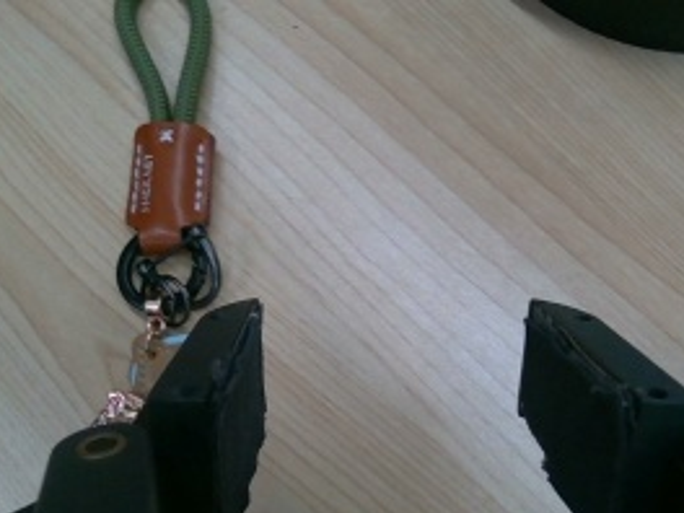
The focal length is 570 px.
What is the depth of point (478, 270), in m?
0.172
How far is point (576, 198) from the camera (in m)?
0.176
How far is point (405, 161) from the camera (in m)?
0.180
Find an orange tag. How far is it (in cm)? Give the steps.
Location: (174, 146)
Opposite edges: (165, 253), (175, 122)
Apparent span = √((175 − 165)² + (253 − 122)²) = 131 px
True span ≈ 4.0 cm
Depth = focal length × true span / apparent span = 570 × 4.0 / 131 = 17.4 cm
